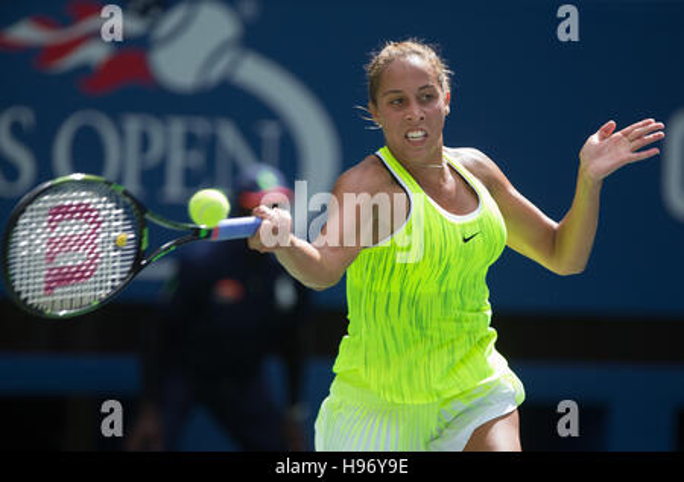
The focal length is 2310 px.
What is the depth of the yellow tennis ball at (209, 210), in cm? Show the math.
Opposite edges: (187, 207), (230, 207)
True span ≈ 11.6 cm
Apparent span = 230 − 187 = 43 px
Distance from the camera = focal length × true span ÷ apparent span = 2310 × 11.6 ÷ 43 = 623.2 cm
